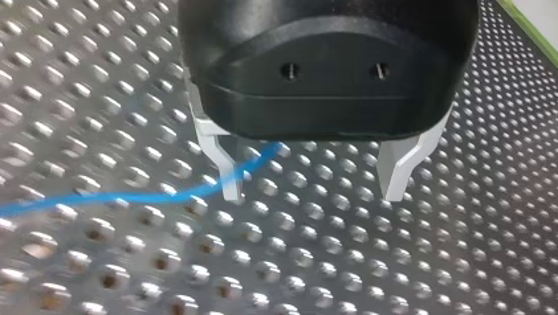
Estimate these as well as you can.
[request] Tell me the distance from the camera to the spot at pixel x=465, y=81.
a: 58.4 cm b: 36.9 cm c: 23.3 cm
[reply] b
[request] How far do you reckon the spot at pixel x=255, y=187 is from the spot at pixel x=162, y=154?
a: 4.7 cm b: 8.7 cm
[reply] a
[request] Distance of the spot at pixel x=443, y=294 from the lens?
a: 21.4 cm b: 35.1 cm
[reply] a
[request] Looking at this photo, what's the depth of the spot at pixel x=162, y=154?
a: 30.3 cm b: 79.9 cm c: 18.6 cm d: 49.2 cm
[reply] c
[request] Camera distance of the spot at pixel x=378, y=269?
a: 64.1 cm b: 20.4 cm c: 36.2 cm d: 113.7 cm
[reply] b
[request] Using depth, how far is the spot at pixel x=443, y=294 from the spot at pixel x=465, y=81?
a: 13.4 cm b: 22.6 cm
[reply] b
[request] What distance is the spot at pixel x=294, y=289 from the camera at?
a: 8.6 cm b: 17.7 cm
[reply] b
